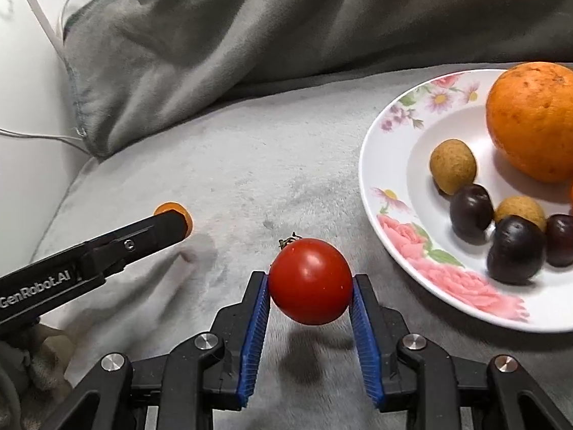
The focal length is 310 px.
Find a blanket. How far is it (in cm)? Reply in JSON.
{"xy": [253, 168], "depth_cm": 23.5}
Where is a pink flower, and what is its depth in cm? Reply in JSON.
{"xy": [409, 232], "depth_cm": 13.0}
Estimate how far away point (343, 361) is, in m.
0.12
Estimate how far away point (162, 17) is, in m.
0.25
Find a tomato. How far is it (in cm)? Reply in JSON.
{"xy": [311, 282], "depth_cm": 10.3}
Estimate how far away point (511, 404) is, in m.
0.05
